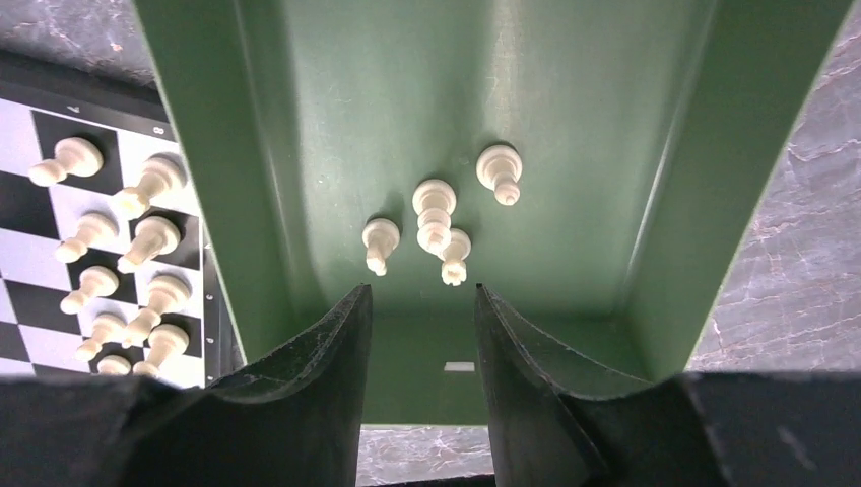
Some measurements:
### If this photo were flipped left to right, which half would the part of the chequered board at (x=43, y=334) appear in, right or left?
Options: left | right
right

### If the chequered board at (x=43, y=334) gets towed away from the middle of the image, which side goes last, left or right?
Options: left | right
right

